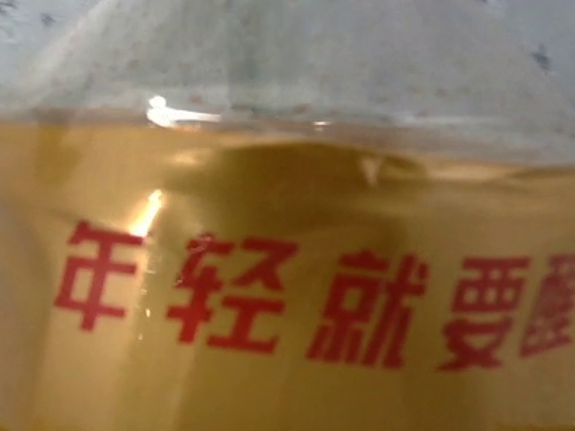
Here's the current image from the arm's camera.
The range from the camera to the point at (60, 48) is 45.0 cm.
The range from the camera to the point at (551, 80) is 26.1 cm.
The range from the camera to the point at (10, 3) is 42.6 cm.
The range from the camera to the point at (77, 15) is 45.3 cm.
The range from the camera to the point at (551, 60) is 25.6 cm.
